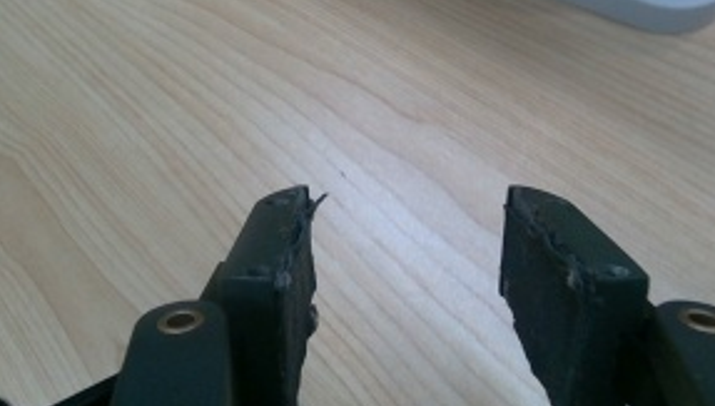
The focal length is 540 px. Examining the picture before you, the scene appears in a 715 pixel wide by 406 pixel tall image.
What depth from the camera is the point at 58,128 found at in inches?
9.18

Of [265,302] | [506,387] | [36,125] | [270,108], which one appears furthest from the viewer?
[36,125]

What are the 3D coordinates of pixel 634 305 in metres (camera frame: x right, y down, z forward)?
(0.037, 0.014, 0.071)

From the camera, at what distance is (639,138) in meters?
0.178

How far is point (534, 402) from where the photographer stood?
0.148 metres

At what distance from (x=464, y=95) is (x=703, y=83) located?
0.081 metres

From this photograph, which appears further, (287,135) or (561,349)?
(287,135)

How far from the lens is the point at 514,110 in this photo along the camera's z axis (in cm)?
19.2

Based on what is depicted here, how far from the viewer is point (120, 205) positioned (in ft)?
0.680

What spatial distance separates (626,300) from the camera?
2.79 inches

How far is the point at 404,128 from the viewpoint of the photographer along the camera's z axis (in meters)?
0.198

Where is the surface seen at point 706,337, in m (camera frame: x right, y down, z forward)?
(0.042, 0.016, 0.064)

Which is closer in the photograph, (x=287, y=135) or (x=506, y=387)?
(x=506, y=387)

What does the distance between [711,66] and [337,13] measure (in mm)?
144

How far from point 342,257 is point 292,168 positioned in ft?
0.137

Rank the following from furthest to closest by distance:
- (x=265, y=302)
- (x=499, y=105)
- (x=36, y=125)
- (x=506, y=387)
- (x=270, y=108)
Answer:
(x=36, y=125), (x=270, y=108), (x=499, y=105), (x=506, y=387), (x=265, y=302)

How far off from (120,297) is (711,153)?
0.663 ft

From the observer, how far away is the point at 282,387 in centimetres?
7.6

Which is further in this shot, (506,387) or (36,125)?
(36,125)

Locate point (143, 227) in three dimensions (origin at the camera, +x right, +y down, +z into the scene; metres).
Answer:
(-0.079, 0.009, 0.200)

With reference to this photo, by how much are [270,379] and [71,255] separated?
157 millimetres

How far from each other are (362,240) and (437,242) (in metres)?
0.025

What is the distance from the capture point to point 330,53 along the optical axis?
0.729 ft
